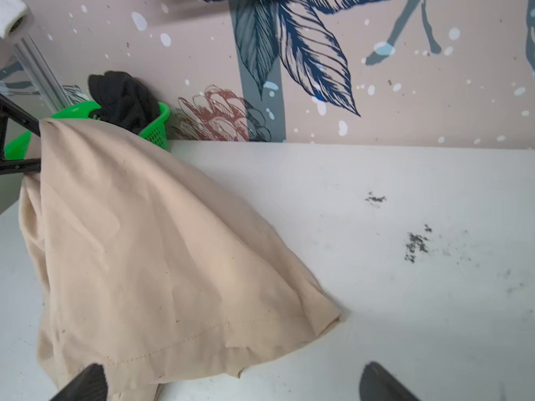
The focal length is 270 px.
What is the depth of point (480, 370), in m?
0.249
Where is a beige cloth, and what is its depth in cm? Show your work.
Location: (180, 291)
Edge pixels: (42, 162), (220, 373)
Size in the image = √((220 - 42)² + (373 - 162)²) = 276 px
Real size ≈ 24.8 cm
Distance = focal length × real size / size in the image = 270 × 24.8 / 276 = 24.3 cm
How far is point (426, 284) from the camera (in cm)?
31.2
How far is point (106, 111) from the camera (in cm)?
63.0
